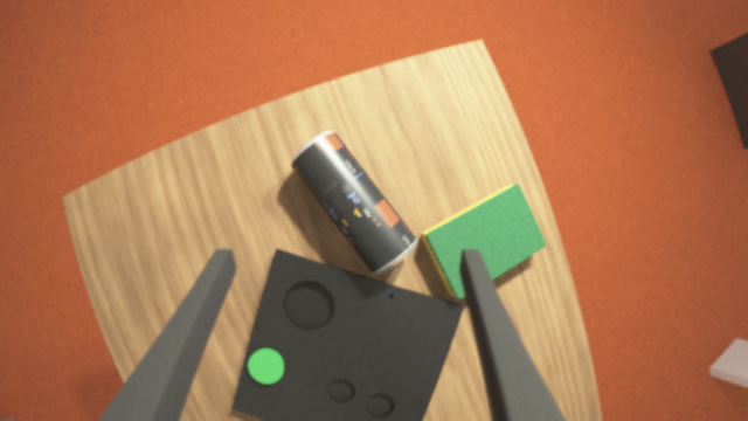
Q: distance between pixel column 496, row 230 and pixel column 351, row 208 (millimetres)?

148 mm

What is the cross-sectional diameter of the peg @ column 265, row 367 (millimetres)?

35 mm

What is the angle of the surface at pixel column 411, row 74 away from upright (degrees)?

90 degrees

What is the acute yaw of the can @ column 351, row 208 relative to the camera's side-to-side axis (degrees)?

52 degrees

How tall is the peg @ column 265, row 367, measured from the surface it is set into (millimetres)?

7 mm

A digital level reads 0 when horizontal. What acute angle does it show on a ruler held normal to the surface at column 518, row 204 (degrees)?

90 degrees

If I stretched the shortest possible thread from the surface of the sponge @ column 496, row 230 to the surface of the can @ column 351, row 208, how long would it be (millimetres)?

10 mm

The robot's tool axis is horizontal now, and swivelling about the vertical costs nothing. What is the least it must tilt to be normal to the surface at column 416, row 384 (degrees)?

90 degrees

